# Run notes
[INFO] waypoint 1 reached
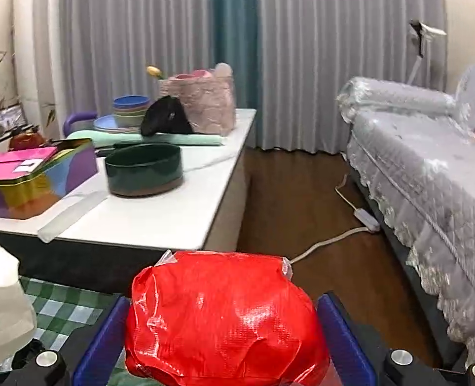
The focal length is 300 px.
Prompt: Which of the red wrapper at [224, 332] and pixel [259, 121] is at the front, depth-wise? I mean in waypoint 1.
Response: the red wrapper at [224, 332]

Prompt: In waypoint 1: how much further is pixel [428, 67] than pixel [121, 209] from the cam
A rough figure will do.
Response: 1.21m

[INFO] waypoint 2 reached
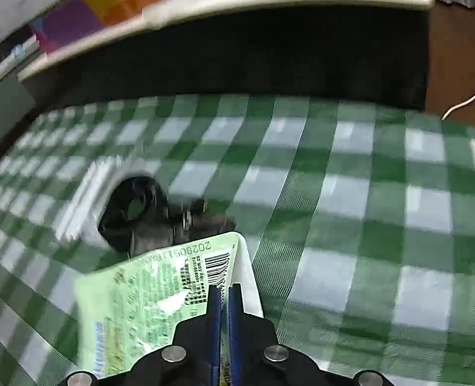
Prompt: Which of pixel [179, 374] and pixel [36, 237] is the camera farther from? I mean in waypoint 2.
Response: pixel [36, 237]

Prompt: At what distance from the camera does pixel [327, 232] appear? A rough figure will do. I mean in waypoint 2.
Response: 0.17m

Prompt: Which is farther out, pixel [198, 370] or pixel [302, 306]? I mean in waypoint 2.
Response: pixel [302, 306]

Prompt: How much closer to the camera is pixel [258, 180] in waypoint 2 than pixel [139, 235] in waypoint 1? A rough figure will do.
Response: 0.16m

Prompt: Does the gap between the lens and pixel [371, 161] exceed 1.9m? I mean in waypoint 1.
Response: no

